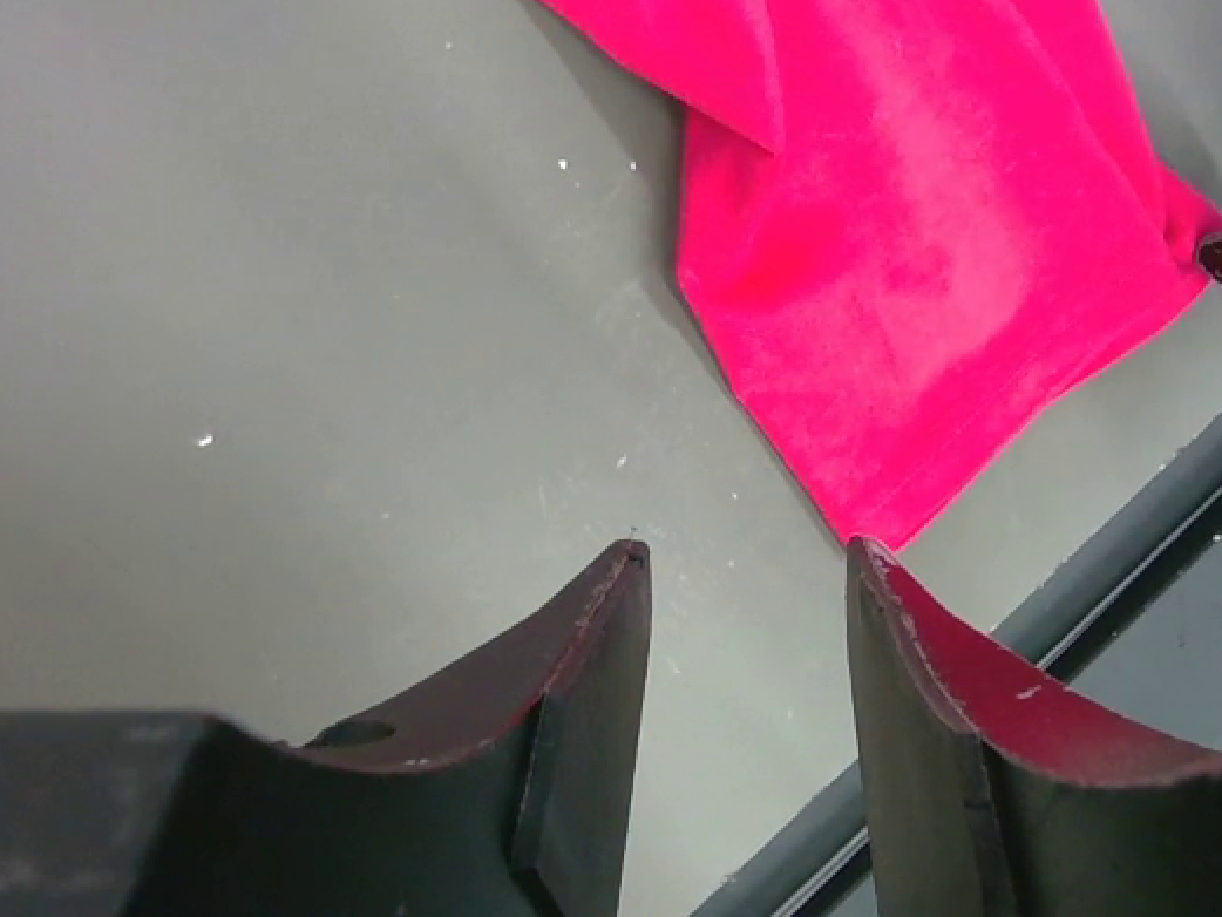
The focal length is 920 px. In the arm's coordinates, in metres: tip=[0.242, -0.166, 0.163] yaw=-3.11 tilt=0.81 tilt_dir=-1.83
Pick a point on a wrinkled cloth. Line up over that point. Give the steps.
Wrinkled cloth: pixel (939, 226)
Spot straight below the gripper: (616, 459)
Gap right in the image ≈ 0.104 m
Gap up in the image ≈ 0.074 m
Image right, in the arm's axes = (cos(yaw), sin(yaw)) = (cos(-3.11), sin(-3.11)) = (-1.000, -0.032)
Image up, in the arm's axes = (-sin(yaw), cos(yaw)) = (0.032, -1.000)
Move = gap right × image right + gap up × image up = 0.104 × (-1.000, -0.032) + 0.074 × (0.032, -1.000) = (-0.102, -0.077) m
New position = tip + move = (0.242, -0.166) + (-0.102, -0.077) = (0.140, -0.243) m
Length of the move = √((-0.102)² + (-0.077)²) = 0.128 m
Already lined up (within 0.02 m)? 0.128 ≥ 0.02, so no
